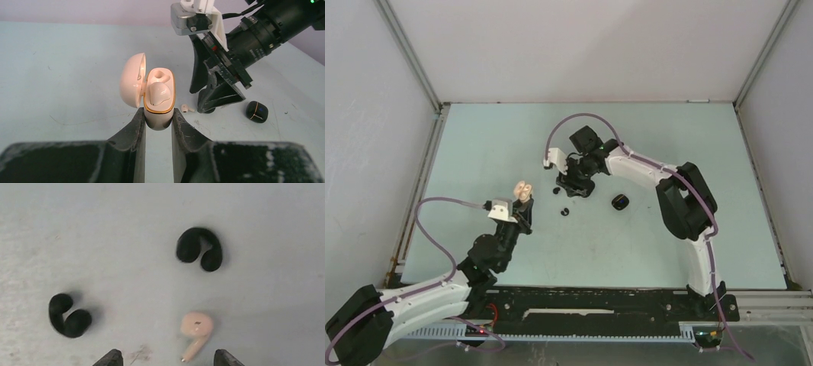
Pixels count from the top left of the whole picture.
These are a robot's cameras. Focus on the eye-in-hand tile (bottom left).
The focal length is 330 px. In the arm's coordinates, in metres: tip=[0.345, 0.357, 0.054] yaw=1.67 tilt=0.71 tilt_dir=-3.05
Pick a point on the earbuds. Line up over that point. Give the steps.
Earbuds: pixel (73, 318)
Going straight down, the gripper lands at: (167, 334)
Error right in the image: about -0.052 m
Error up in the image: about 0.011 m
Image right, in the arm's axes = (cos(yaw), sin(yaw)) = (cos(1.67), sin(1.67)) = (-0.099, 0.995)
Image up, in the arm's axes = (-sin(yaw), cos(yaw)) = (-0.995, -0.099)
Move = error right * image right + error up * image up = -0.052 * (-0.099, 0.995) + 0.011 * (-0.995, -0.099) = (-0.006, -0.053) m
New position = tip + move = (0.345, 0.357) + (-0.006, -0.053) = (0.339, 0.304) m
Distance to move = sqrt((-0.006)^2 + (-0.053)^2) = 0.053 m
Lined up to begin with (within 0.02 m)? 0.053 >= 0.02, so no
